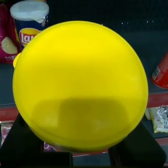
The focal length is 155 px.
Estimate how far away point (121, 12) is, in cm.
55.5
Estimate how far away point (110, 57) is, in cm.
7.2
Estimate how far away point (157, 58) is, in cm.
49.5
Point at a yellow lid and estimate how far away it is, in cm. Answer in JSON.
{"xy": [80, 84], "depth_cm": 6.8}
